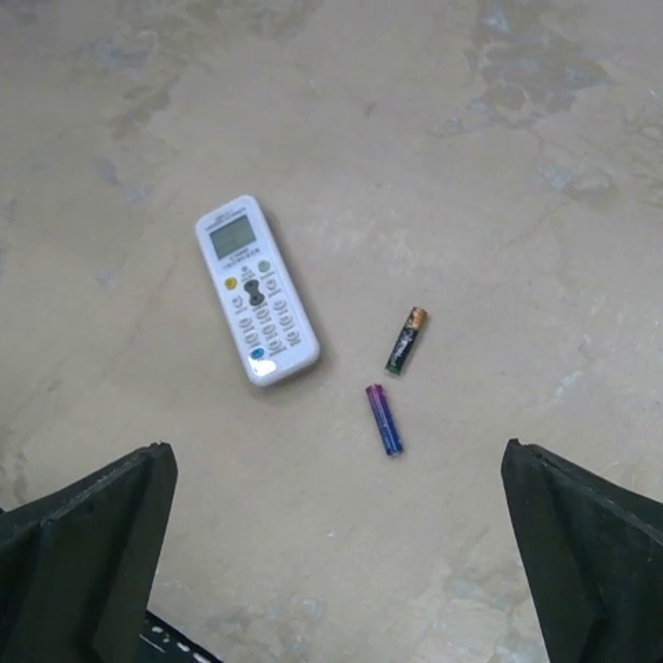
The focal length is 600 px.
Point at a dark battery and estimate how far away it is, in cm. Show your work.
Pixel: (415, 323)
Opposite edges: (391, 372), (421, 308)
Size in pixels = sqrt((421 - 391)^2 + (372 - 308)^2) = 71 px
Actual size: about 4.4 cm
Distance from the camera = focal length * actual size / size in pixels = 600 * 4.4 / 71 = 37.2 cm
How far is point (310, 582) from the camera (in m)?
0.35
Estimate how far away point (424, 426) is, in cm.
36.1
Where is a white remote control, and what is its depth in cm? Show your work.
Pixel: (276, 341)
Opposite edges: (221, 305), (289, 276)
Size in pixels = sqrt((289 - 221)^2 + (305 - 276)^2) = 74 px
Actual size: about 4.9 cm
Distance from the camera = focal length * actual size / size in pixels = 600 * 4.9 / 74 = 39.7 cm
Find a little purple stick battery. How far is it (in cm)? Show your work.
Pixel: (377, 401)
Opposite edges: (373, 384), (396, 454)
Size in pixels = sqrt((396 - 373)^2 + (454 - 384)^2) = 74 px
Actual size: about 4.4 cm
Distance from the camera = focal length * actual size / size in pixels = 600 * 4.4 / 74 = 35.7 cm
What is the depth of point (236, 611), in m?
0.36
